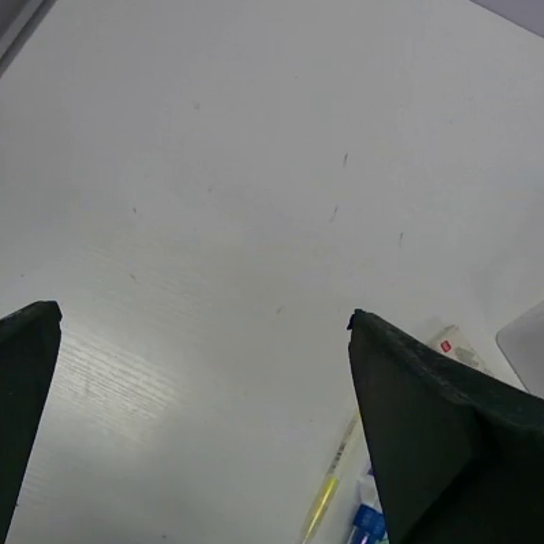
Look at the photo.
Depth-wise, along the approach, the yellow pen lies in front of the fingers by 4.0 cm.
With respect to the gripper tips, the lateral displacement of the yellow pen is 8.4 cm right.
